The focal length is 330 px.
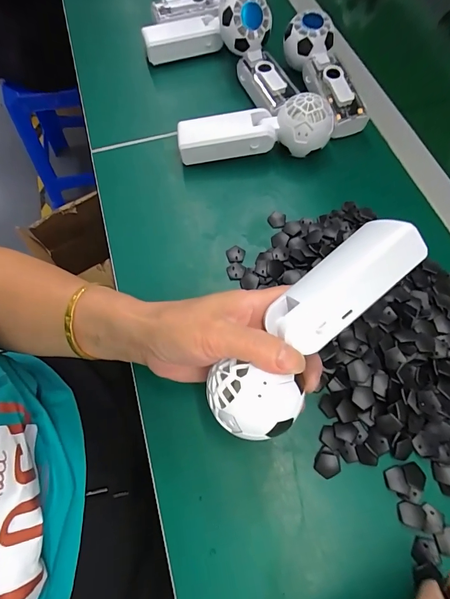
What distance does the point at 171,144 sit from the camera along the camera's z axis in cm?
40.1

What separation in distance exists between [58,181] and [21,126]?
22.0 centimetres

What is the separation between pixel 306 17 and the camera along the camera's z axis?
41.3 cm

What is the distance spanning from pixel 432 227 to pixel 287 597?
38.0 cm

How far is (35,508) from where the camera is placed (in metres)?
0.21

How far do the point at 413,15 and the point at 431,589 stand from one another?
0.82 m

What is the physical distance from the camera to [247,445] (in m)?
0.27

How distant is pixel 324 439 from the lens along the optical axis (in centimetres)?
27.1

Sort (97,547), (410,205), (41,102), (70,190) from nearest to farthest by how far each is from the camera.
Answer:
(97,547)
(410,205)
(41,102)
(70,190)

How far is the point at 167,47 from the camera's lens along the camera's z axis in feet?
1.46

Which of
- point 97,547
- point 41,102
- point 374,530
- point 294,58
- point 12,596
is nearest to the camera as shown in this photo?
point 12,596

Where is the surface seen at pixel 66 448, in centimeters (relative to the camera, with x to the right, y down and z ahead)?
(-14.3, 13.4, 30.1)

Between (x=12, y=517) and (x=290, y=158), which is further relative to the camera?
(x=290, y=158)

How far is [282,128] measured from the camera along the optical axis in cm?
36.9

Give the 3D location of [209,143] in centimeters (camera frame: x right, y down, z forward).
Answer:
(-1.6, -17.1, 36.6)

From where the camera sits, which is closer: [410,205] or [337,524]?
[337,524]

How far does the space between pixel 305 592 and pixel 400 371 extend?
0.575 feet

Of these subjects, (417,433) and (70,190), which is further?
(70,190)

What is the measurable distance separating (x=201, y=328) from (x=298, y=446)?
0.14 meters

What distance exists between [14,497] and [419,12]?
2.873 feet

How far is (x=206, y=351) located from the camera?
7.93 inches

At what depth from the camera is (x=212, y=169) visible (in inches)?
15.48

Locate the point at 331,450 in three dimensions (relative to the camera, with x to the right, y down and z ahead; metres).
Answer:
(0.085, 0.121, 0.266)
